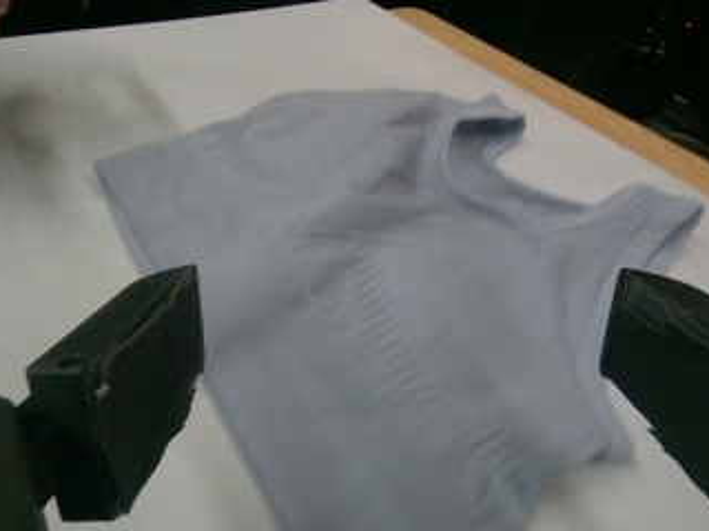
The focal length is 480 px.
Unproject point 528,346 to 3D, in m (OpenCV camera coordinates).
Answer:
(0.087, 0.041, 0.241)

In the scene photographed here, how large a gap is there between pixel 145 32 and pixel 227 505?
0.486 metres

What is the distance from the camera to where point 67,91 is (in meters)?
0.397

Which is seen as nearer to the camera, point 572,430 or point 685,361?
point 685,361

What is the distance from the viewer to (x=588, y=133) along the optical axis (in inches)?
16.91

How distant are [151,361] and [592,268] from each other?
0.917 feet

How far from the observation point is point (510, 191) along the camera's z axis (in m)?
0.331

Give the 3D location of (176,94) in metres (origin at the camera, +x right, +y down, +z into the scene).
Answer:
(-0.153, -0.147, 0.410)

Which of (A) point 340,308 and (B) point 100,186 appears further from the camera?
(B) point 100,186

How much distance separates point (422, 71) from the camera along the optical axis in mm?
488

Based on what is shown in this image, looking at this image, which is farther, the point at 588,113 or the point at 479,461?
the point at 588,113

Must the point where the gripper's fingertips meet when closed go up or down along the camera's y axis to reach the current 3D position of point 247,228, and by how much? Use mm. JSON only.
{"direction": "up", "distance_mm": 27}

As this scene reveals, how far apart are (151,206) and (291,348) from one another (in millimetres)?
144

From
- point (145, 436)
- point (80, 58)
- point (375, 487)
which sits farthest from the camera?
point (80, 58)

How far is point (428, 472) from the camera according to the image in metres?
0.194

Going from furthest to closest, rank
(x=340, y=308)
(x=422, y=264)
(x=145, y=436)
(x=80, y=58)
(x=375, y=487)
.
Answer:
(x=80, y=58)
(x=422, y=264)
(x=340, y=308)
(x=375, y=487)
(x=145, y=436)

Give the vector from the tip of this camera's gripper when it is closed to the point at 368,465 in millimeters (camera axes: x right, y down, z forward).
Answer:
(-3, 75, 82)

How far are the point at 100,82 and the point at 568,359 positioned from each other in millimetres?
421

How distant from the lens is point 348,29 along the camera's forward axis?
0.552m

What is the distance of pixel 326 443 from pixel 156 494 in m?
0.069

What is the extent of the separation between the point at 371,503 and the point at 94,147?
1.018 ft

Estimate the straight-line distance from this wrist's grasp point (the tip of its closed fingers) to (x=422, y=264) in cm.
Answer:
15.3

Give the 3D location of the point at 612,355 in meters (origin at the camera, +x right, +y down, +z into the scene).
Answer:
(0.048, 0.017, 0.090)

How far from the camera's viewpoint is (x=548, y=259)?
28.5cm

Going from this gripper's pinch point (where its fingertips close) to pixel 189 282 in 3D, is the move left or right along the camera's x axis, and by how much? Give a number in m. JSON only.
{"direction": "left", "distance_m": 0.038}

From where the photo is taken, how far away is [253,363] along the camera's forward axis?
222 mm

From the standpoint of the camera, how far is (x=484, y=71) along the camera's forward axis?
0.505 metres
